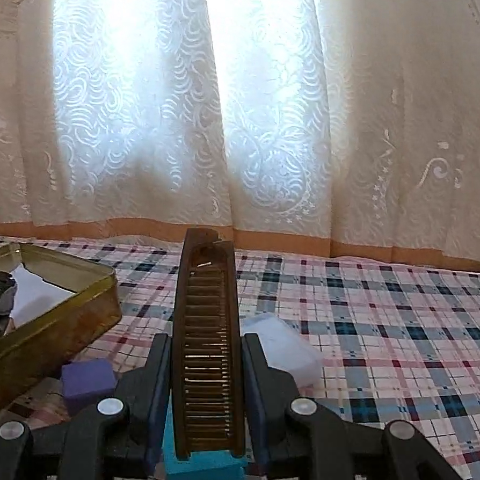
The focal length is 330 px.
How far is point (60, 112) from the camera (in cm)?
44.1
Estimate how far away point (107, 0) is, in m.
0.387
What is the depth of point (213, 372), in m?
0.108
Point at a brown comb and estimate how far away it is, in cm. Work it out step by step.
Location: (206, 335)
Edges: (173, 344), (239, 341)
Apparent size = sqrt((239 - 173)^2 + (344 - 341)^2) = 66 px
True size: about 2.4 cm
Distance from the camera = focal length * true size / apparent size = 330 * 2.4 / 66 = 12.0 cm
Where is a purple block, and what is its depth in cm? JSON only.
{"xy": [87, 381], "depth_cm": 21.0}
